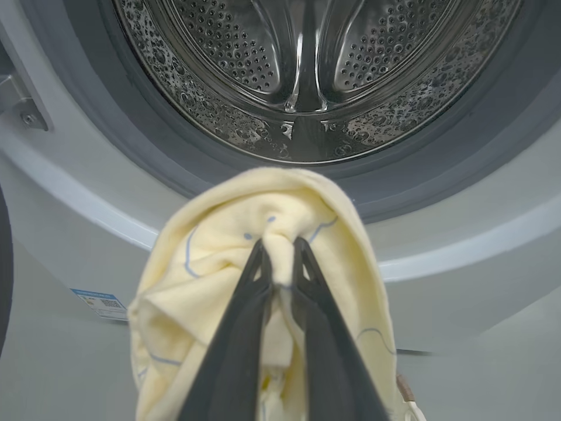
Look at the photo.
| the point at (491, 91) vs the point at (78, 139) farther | the point at (78, 139) |
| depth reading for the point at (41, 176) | 22.5 centimeters |
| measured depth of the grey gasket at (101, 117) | 18.7 centimeters |
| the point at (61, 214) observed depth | 25.1 centimeters |
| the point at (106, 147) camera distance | 21.1 centimeters |
